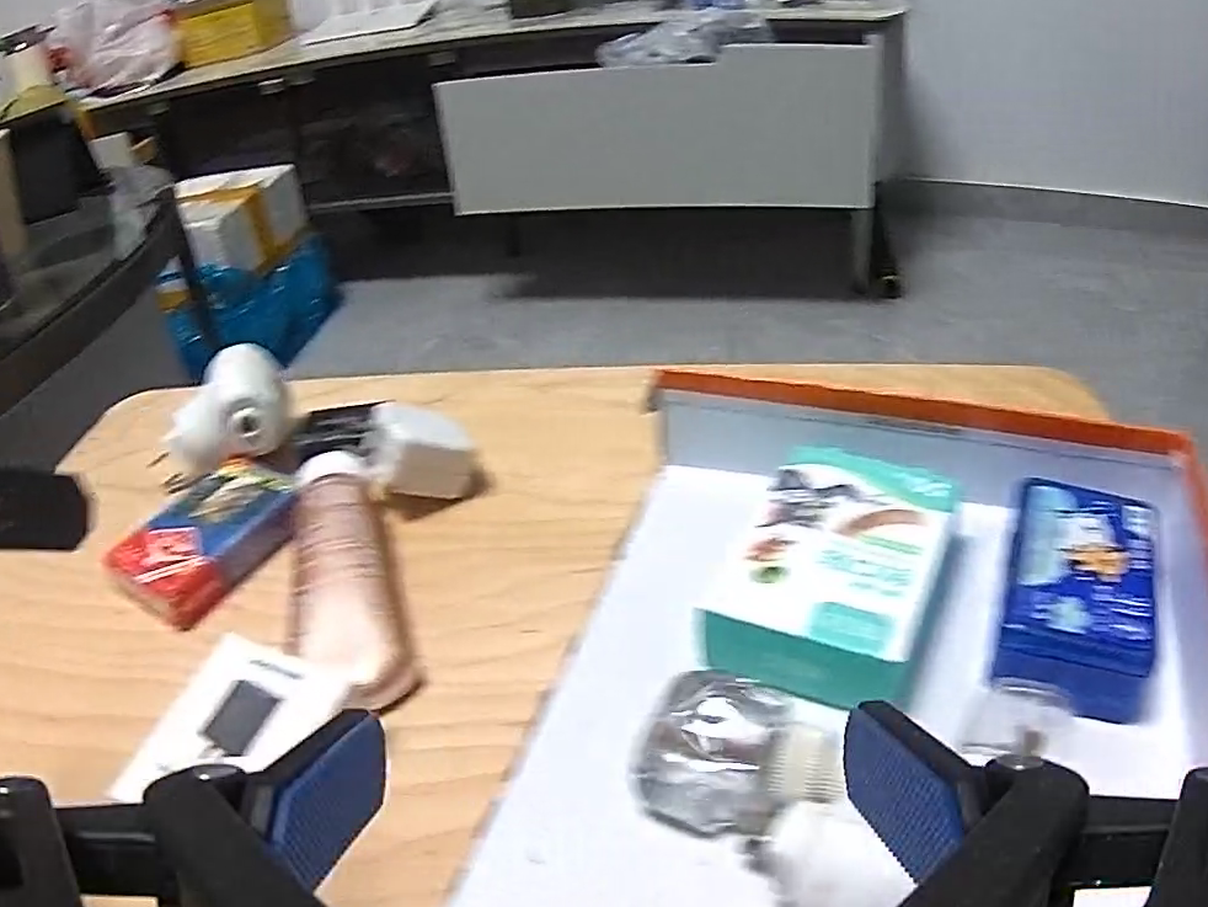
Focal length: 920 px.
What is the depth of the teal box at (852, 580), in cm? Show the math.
Physical size ≈ 7.1 cm
Endpoints: (734, 548), (929, 602)
Size in the image = √((929 - 734)² + (602 - 548)²) = 202 px
Distance from the camera = focal length × physical size / size in the image = 920 × 7.1 / 202 = 32.3 cm
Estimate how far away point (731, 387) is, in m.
0.390
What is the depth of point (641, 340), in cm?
135.4
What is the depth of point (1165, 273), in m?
1.442
